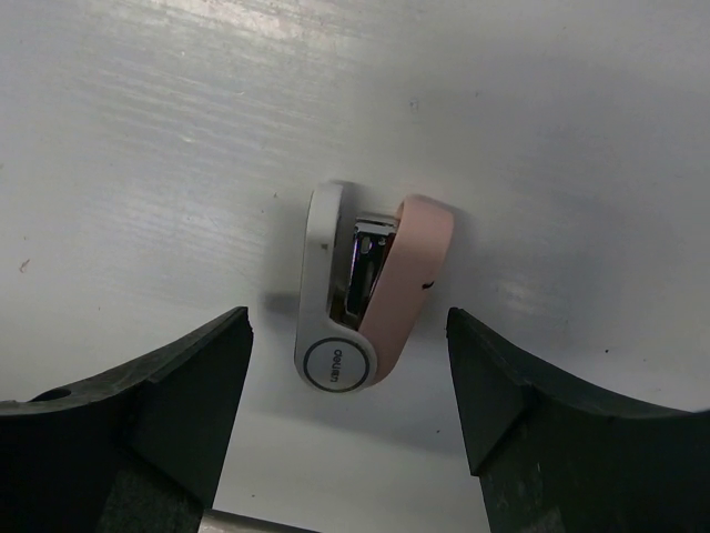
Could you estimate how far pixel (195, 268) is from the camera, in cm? 15.5 cm
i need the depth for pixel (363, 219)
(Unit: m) 0.139 m
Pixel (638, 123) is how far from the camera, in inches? 5.1 in
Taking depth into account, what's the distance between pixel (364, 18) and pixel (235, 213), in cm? 7.2 cm
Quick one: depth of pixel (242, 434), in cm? 18.4 cm
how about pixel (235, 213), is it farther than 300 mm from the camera no
